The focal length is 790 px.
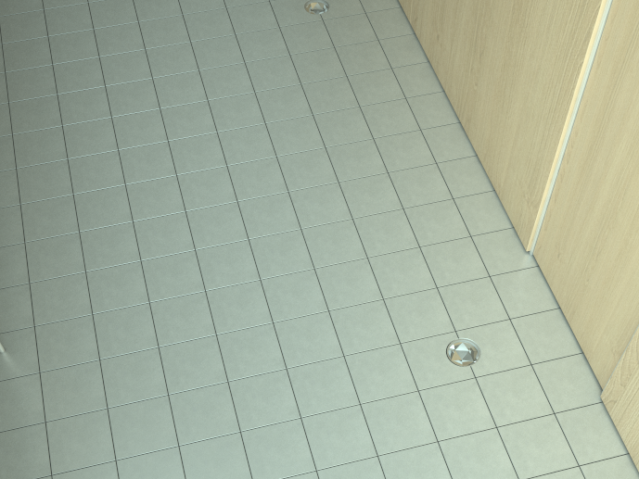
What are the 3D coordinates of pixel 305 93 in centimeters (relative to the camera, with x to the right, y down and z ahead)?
(-9, -94, 582)

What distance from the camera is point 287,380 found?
13.8 ft

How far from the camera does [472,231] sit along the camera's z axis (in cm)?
493

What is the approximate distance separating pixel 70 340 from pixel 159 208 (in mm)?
1066

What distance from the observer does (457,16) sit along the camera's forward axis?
5372 millimetres

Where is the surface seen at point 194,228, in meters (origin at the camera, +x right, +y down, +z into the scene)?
(-0.75, -0.05, 4.97)

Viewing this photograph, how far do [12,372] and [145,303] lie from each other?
0.82 m

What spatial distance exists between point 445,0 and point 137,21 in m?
2.27

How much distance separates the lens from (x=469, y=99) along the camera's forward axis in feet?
17.6

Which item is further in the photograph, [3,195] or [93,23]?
[93,23]

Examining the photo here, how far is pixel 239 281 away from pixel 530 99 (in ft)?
6.07

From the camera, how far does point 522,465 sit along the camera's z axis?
382cm

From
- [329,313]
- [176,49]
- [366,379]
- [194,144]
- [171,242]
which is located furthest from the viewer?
[176,49]

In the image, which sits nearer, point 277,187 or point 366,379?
point 366,379

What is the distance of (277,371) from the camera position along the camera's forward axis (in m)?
4.24

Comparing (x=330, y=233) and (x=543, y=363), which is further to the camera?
(x=330, y=233)

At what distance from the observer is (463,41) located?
5.33m

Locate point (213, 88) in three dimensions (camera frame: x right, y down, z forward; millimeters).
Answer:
(-714, -974, 5861)

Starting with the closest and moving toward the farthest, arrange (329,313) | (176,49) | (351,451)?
(351,451) < (329,313) < (176,49)

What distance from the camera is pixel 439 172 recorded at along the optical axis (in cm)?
528

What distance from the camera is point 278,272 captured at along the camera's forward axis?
4.72 m

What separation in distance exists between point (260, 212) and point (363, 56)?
5.37ft

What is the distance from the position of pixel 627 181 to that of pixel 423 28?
106 inches
